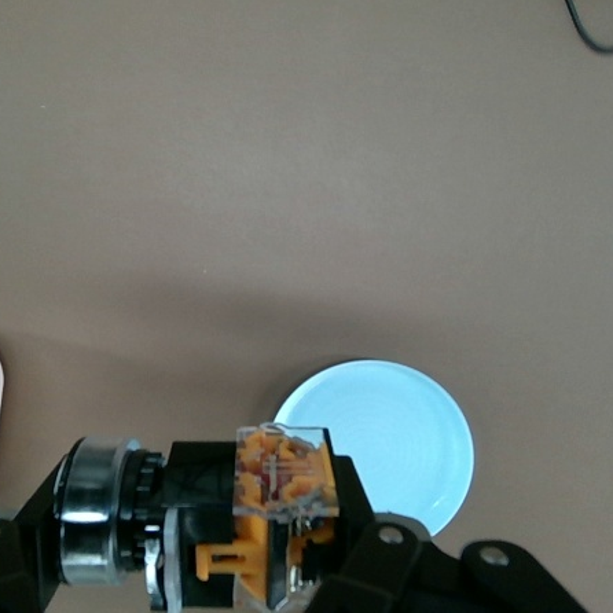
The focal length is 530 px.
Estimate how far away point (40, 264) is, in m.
0.501
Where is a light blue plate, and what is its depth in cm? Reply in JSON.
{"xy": [388, 417], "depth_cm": 48.8}
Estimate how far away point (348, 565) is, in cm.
10.1
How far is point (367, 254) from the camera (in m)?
0.480
